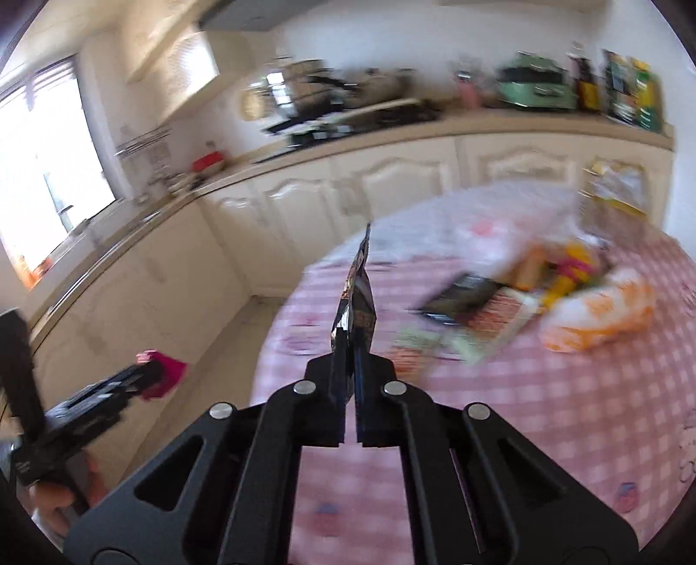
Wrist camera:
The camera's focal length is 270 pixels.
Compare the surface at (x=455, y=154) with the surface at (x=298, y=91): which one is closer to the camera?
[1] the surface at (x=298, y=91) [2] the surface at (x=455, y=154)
2
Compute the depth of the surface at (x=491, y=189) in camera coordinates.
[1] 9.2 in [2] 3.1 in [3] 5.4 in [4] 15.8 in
4
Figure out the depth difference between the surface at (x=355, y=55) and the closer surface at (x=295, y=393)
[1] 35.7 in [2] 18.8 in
1
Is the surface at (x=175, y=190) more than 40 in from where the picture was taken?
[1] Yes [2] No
1
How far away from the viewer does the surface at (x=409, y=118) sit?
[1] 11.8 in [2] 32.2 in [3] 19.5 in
2
